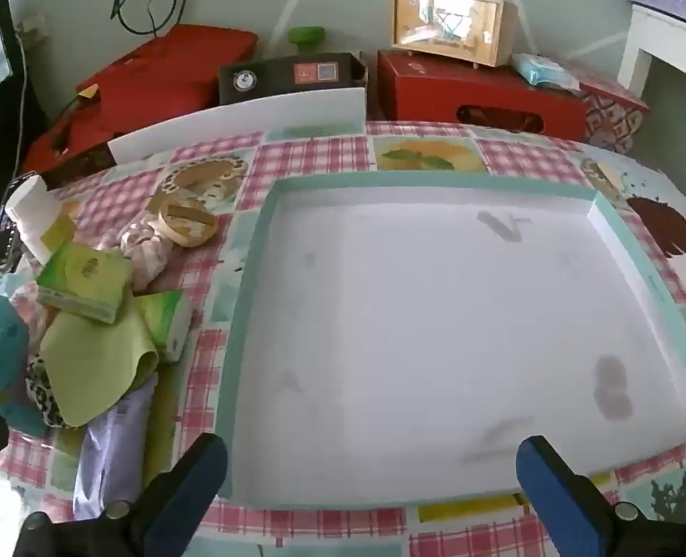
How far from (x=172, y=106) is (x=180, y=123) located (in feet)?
0.11

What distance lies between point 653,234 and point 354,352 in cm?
33.9

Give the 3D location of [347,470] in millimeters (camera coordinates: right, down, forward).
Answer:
(1, 91, 147)

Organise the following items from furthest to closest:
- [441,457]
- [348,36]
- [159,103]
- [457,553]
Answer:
1. [348,36]
2. [159,103]
3. [441,457]
4. [457,553]

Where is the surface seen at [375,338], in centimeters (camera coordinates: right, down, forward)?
(1.9, 3.4, 19.6)

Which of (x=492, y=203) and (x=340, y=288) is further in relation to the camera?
(x=492, y=203)

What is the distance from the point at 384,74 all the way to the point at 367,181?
1.262 feet

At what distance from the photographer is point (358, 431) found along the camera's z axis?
0.16 meters

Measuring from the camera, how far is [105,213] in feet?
1.11

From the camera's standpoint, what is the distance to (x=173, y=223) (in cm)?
24.8

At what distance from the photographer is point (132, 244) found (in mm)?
255

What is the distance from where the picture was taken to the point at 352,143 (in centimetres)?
36.1

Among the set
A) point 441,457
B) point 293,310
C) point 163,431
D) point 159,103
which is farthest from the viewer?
point 159,103

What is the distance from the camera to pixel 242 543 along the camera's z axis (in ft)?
0.41

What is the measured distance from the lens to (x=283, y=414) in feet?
0.56

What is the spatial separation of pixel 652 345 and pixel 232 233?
1.112ft

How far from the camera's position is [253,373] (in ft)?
0.61

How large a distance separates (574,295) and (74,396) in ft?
1.08

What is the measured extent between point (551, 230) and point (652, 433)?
0.18m

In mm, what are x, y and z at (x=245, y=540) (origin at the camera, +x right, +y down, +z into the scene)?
(-50, 123, 127)

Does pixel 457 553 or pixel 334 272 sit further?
pixel 334 272

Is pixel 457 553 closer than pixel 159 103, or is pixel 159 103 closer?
pixel 457 553

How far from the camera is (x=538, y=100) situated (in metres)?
0.44
